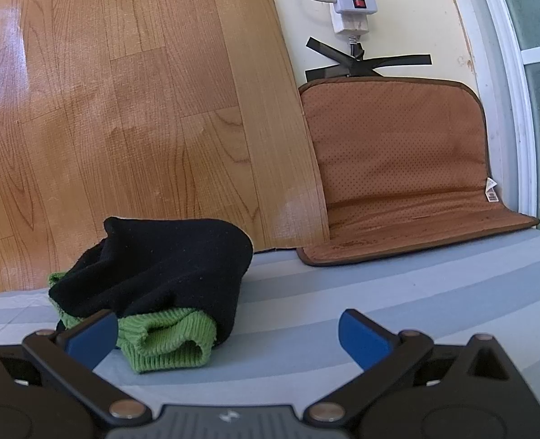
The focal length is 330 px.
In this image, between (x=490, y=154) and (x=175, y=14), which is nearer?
(x=175, y=14)

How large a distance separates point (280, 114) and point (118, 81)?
258 millimetres

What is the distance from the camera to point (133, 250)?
32.0cm

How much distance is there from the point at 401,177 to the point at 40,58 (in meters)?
0.630

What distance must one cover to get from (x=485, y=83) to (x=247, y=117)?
1.491 ft

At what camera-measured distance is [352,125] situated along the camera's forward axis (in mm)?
491

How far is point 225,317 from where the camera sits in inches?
9.80

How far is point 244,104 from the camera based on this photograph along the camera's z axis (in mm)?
486

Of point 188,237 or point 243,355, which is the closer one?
point 243,355

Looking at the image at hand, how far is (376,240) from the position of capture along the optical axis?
43.2cm

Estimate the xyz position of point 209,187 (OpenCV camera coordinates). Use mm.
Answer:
(-92, -49, 508)

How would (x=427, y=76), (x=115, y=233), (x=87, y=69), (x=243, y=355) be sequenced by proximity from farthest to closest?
1. (x=427, y=76)
2. (x=87, y=69)
3. (x=115, y=233)
4. (x=243, y=355)

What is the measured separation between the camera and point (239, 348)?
0.829ft

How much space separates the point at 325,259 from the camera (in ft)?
1.321

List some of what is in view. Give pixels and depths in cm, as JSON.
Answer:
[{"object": "brown cushion", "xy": [402, 168], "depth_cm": 50.6}]

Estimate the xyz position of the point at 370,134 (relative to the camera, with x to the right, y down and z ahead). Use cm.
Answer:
(15.7, -13.0, 49.5)

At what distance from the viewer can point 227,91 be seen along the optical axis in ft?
1.578

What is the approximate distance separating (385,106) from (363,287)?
30.9 cm
